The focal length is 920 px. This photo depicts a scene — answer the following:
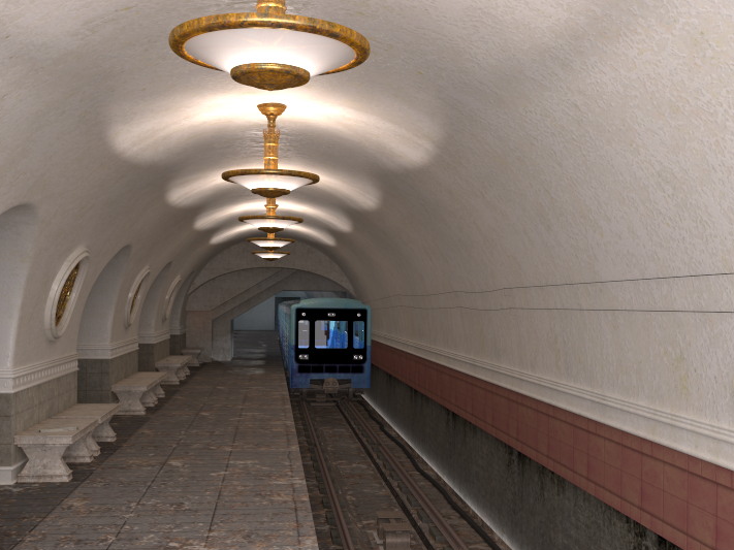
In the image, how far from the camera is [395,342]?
2086 cm

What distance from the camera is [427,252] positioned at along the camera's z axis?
14.0 m

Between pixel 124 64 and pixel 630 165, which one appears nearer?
pixel 630 165

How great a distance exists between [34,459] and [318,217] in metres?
10.9

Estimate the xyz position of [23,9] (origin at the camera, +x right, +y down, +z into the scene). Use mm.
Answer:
(-1929, -1487, 5243)

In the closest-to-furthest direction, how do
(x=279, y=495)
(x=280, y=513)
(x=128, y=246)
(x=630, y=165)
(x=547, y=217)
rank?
(x=630, y=165) < (x=547, y=217) < (x=280, y=513) < (x=279, y=495) < (x=128, y=246)

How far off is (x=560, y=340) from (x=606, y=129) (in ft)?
11.3

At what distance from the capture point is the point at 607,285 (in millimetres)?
7322

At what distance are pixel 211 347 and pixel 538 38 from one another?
83.7 feet

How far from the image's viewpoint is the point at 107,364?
15783mm

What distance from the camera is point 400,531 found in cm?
1117

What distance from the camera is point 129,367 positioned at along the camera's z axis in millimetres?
17963

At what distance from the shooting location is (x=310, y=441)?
19271mm

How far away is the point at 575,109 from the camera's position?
599cm

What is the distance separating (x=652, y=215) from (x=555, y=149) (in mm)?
1068

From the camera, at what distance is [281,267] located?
2908 cm

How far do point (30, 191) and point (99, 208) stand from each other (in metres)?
2.72

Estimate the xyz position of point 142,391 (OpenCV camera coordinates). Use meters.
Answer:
(-3.89, 2.03, 15.94)

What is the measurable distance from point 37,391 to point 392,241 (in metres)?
7.20

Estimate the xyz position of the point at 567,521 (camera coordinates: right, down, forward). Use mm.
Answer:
(1997, 2460, 9006)

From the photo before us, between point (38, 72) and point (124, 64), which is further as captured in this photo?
point (124, 64)

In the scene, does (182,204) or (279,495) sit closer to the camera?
(279,495)

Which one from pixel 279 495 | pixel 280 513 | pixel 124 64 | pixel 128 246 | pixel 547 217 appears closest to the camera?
pixel 124 64
